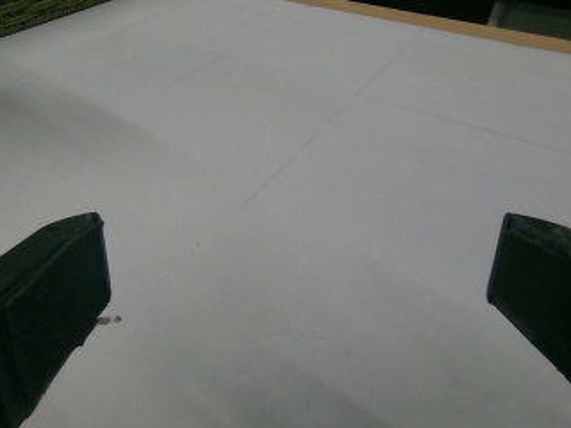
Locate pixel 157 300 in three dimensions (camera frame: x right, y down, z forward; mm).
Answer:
(-51, 35, 152)

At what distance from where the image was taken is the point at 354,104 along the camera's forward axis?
262 millimetres

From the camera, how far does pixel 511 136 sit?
239mm

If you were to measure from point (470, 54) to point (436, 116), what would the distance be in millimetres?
110

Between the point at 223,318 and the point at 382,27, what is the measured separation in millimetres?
321

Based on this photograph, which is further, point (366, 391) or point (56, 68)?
point (56, 68)

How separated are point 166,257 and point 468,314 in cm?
12.5

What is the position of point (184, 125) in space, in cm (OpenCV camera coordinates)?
(-6.4, -5.6, 24.1)

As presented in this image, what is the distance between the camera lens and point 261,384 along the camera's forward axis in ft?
0.427

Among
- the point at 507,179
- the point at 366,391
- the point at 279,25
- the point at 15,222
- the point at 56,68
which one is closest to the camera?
the point at 366,391

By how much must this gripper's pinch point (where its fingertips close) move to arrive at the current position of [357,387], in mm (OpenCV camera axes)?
(21, 50, 18)

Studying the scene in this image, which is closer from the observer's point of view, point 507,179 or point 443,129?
point 507,179

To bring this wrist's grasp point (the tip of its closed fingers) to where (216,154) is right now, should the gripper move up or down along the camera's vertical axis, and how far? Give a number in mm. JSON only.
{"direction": "up", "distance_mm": 43}

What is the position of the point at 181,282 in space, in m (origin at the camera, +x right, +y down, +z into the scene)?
(-0.043, 0.029, 0.158)

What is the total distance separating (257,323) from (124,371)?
50mm

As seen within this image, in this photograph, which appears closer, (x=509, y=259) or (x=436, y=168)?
(x=509, y=259)

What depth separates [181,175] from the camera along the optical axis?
0.677 ft

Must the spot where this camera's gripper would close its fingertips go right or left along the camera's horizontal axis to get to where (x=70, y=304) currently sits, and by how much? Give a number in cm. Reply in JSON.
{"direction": "left", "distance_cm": 4.3}

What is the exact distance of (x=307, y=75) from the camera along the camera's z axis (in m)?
0.290

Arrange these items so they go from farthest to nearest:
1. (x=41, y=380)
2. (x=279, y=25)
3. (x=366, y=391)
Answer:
1. (x=279, y=25)
2. (x=366, y=391)
3. (x=41, y=380)

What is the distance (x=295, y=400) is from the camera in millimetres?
127

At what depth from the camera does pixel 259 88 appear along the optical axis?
27.7 centimetres

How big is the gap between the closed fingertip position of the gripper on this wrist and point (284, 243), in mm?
62

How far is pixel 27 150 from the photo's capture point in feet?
0.723

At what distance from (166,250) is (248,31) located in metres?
0.260

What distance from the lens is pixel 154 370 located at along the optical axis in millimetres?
132

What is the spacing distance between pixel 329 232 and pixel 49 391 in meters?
0.125
